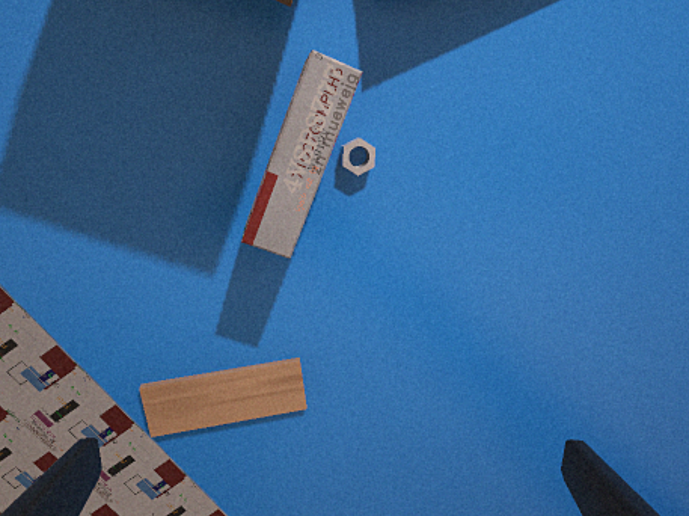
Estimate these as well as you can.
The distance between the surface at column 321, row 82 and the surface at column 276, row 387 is 5.2 inches.
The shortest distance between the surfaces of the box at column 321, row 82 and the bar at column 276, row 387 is 2.2 inches.
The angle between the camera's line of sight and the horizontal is 71 deg.
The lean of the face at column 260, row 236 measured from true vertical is 90 deg.
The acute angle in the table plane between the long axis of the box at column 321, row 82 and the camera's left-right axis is 68 deg.
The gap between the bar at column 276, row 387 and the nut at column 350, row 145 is 3.3 inches.
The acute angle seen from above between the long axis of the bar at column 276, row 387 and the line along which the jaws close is 7 deg.
